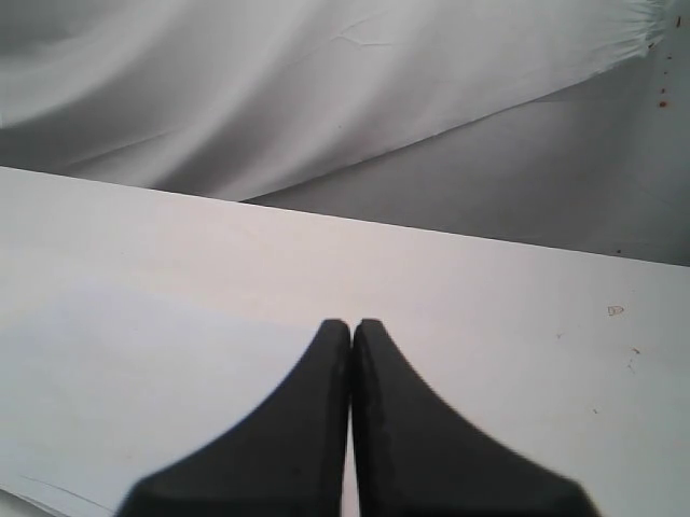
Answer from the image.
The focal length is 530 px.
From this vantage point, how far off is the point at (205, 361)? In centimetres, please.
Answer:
~48.1 centimetres
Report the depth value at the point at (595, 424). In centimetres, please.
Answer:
~41.0 centimetres
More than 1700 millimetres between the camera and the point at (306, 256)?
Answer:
no
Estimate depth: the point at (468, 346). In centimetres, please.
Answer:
~50.1 centimetres
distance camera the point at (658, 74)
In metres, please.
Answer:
~0.854 metres
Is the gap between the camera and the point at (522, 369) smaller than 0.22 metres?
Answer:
no
